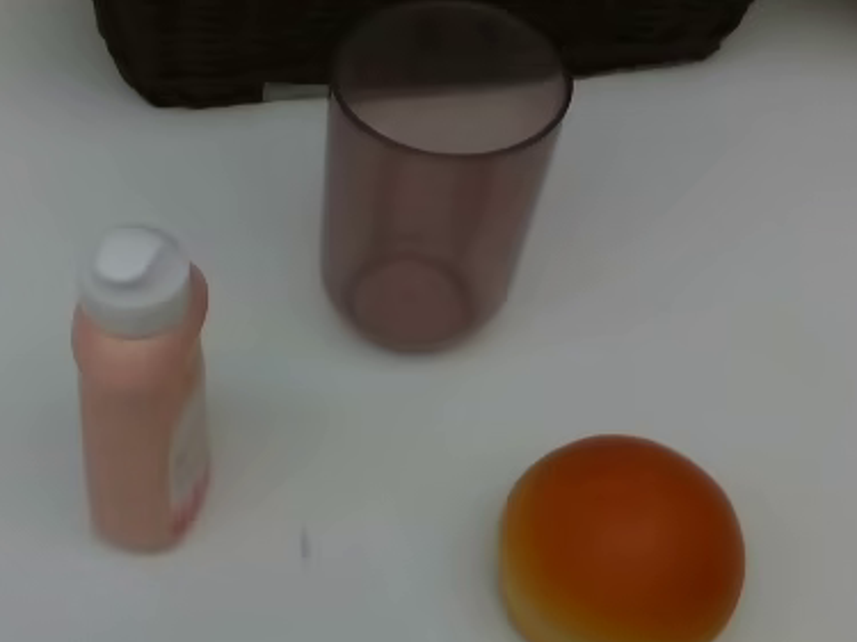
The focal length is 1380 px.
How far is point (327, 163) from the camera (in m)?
0.416
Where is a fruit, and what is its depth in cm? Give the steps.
Location: (620, 556)
Opposite edges: (499, 557), (746, 557)
Size in pixels = 746 - 499 = 247 px
Actual size ~ 6.5 cm
Depth = focal length * actual size / size in pixels = 1380 * 6.5 / 247 = 36.3 cm
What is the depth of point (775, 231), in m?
0.497
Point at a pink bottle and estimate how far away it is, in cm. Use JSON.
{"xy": [142, 400], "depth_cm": 34.9}
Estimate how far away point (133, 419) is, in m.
0.355
